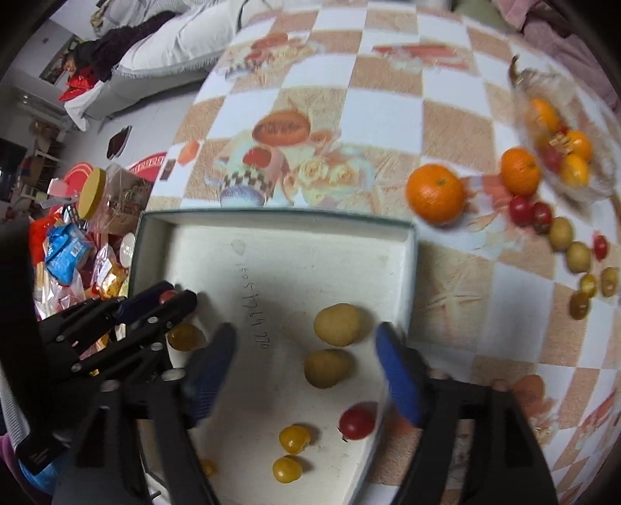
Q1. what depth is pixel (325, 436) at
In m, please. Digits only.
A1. 0.138

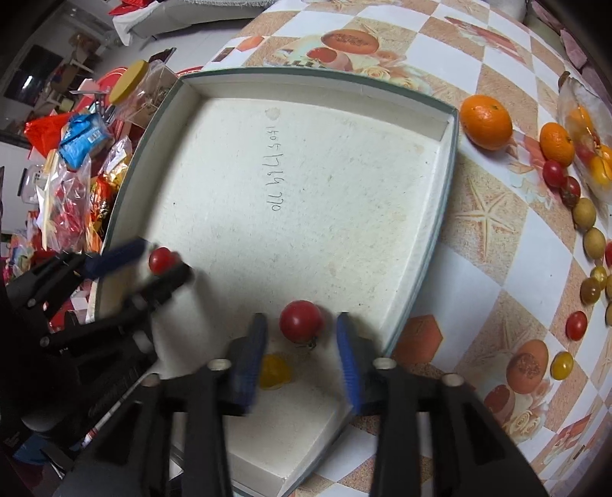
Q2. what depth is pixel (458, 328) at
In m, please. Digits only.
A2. 0.113

